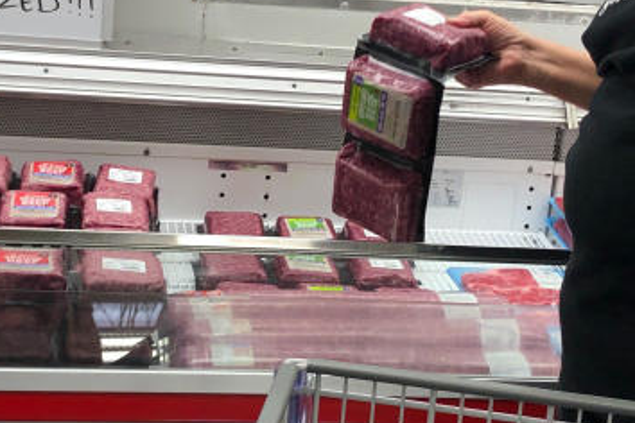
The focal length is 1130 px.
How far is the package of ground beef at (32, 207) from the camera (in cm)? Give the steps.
Edge pixels: (0, 207), (67, 211)
Physical size ≈ 12.3 cm
Size in pixels = √((67 − 0)² + (211 − 207)²) = 67 px
Depth = focal length × physical size ÷ size in pixels = 1130 × 12.3 ÷ 67 = 207.4 cm
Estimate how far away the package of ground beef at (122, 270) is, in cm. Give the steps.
Edge pixels: (80, 272), (164, 275)
Physical size ≈ 12.8 cm
Size in pixels = √((164 − 80)² + (275 − 272)²) = 84 px
Depth = focal length × physical size ÷ size in pixels = 1130 × 12.8 ÷ 84 = 172.2 cm
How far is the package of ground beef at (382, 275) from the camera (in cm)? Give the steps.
Edge pixels: (347, 273), (414, 273)
Physical size ≈ 10.3 cm
Size in pixels = 414 − 347 = 67 px
Depth = focal length × physical size ÷ size in pixels = 1130 × 10.3 ÷ 67 = 173.7 cm
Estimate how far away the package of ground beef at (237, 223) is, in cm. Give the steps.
Edge pixels: (204, 222), (264, 224)
Physical size ≈ 11.5 cm
Size in pixels = √((264 − 204)² + (224 − 222)²) = 60 px
Depth = focal length × physical size ÷ size in pixels = 1130 × 11.5 ÷ 60 = 216.6 cm
